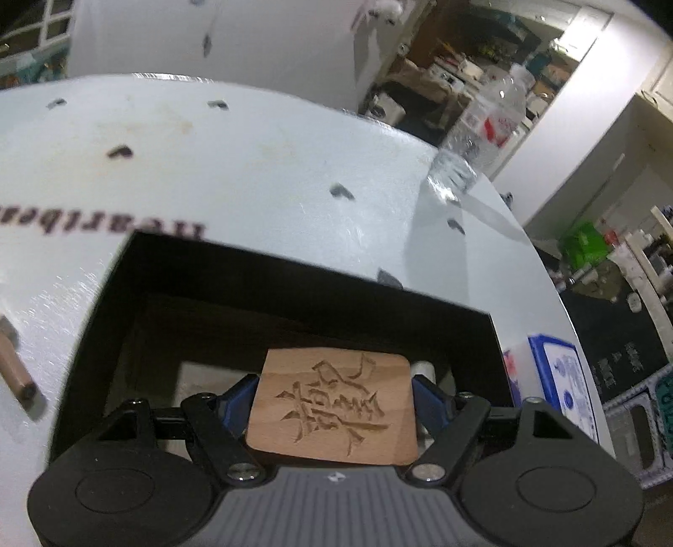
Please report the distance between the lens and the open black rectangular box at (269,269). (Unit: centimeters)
13.7 centimeters
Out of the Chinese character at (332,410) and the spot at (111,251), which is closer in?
the Chinese character at (332,410)
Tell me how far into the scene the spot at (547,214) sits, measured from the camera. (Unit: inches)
52.6 inches
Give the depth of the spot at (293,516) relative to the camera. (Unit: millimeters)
48 millimeters
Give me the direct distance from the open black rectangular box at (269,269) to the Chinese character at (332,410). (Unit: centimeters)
6.8 centimeters
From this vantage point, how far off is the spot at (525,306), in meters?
0.331 meters
